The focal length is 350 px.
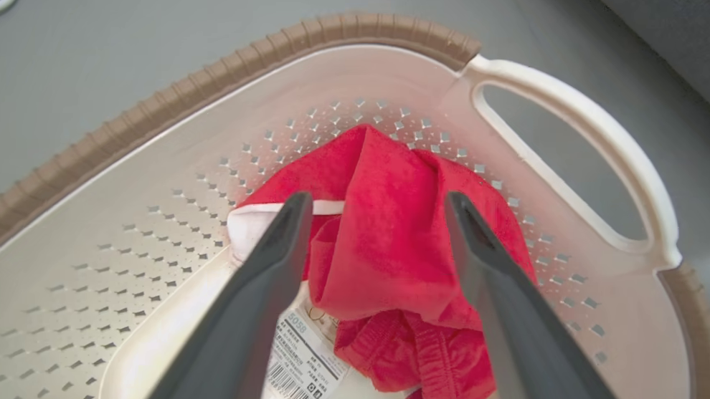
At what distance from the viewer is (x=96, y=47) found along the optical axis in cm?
30.4

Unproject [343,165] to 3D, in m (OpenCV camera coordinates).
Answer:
(-0.006, -0.018, 0.183)

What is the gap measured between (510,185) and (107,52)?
0.339 metres

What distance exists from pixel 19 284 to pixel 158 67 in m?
0.216

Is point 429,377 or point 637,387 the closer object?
point 637,387

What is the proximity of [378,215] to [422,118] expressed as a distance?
0.171 ft

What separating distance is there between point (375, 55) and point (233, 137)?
0.077 m

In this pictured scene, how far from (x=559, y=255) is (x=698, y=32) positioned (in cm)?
23.1

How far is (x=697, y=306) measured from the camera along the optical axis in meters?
0.111

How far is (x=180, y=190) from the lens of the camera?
178 millimetres

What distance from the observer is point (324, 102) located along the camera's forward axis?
0.175m

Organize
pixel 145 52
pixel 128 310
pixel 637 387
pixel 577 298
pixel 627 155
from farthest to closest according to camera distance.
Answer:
pixel 145 52
pixel 128 310
pixel 577 298
pixel 637 387
pixel 627 155

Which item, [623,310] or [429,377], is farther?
[429,377]

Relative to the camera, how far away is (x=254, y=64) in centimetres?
14.2

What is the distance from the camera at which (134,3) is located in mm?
315

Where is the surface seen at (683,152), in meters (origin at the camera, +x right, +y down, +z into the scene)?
(0.325, -0.046, 0.308)

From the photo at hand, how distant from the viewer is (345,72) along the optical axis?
0.519ft

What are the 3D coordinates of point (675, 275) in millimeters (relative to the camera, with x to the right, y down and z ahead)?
(115, 28, 115)

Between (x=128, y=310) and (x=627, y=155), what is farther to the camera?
(x=128, y=310)

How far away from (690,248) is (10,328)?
0.469 m

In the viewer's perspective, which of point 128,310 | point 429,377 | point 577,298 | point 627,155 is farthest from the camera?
point 128,310

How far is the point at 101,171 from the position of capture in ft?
0.452

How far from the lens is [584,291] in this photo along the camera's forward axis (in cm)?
15.2
